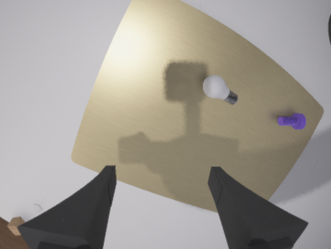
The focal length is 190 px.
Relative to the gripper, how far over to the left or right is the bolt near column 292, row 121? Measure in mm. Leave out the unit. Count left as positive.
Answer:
-182
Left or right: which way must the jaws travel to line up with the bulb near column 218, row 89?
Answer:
right
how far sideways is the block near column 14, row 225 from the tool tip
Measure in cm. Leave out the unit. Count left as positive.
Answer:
+25.4
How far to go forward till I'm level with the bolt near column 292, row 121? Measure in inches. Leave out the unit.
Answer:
4.0
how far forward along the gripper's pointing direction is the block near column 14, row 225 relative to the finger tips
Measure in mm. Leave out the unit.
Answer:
78
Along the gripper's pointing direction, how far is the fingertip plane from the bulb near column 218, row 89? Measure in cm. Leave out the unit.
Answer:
9.0
